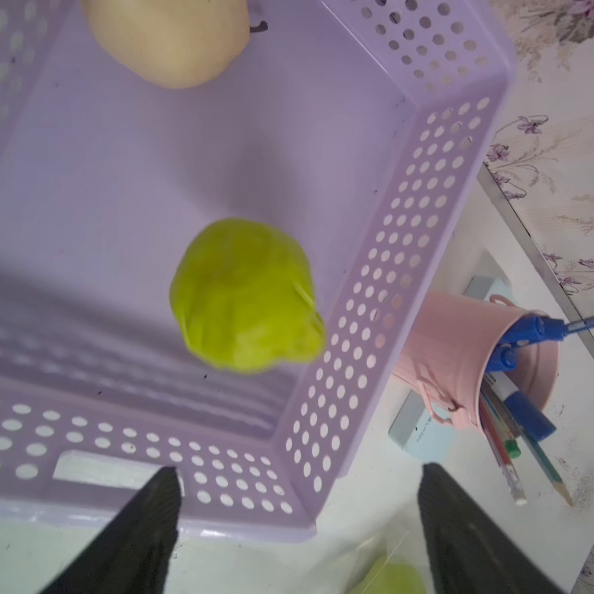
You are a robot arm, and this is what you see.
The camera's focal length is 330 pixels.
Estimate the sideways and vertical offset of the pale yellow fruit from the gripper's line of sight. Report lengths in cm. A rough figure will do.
Left by 7 centimetres; up by 12 centimetres
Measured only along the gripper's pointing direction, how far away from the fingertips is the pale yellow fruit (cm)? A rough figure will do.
~13 centimetres
